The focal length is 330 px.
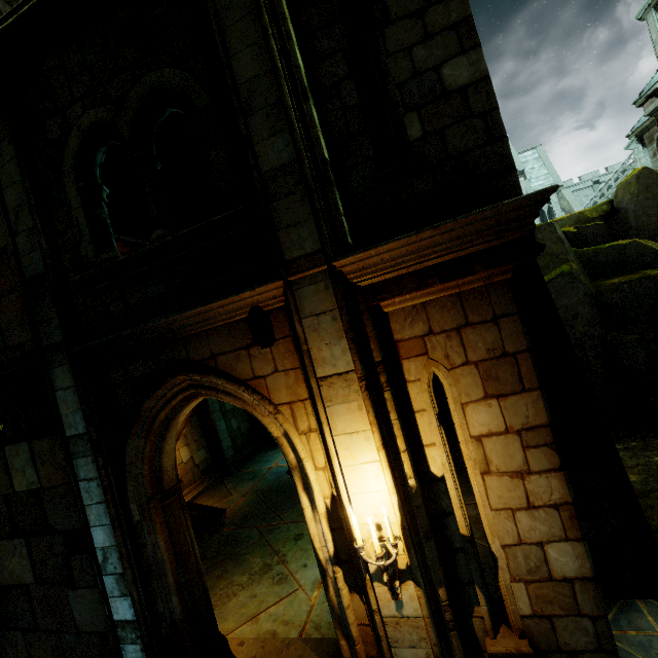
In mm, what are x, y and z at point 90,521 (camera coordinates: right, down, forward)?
(-3281, 2657, 4535)

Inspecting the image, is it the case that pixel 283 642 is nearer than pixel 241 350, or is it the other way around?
pixel 241 350

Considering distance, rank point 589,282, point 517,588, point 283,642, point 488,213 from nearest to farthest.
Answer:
point 488,213 → point 517,588 → point 283,642 → point 589,282

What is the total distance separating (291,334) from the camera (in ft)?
12.3

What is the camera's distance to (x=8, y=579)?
5.45 m

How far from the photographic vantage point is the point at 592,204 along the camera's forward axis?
41312mm

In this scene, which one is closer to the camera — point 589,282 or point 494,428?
point 494,428

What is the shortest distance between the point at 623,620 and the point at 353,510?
414 cm

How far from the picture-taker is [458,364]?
11.5 feet

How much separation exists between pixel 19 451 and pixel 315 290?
558 cm

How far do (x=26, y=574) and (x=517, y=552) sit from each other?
7312mm

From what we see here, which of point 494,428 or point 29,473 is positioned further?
point 29,473

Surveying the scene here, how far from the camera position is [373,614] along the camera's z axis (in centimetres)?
346

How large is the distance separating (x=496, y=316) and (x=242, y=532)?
9.14m

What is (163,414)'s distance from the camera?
4344 millimetres

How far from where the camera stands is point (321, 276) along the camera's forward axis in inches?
135

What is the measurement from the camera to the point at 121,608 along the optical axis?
4473 millimetres

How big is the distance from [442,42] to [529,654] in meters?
6.29

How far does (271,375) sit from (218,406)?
482 inches

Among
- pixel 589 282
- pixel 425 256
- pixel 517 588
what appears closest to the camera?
pixel 425 256

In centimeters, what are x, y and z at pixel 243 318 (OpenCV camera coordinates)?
(-102, -13, 392)

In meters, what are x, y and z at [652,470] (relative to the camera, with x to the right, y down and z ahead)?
(6.22, 2.72, 6.33)

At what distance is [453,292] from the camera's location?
3.48m
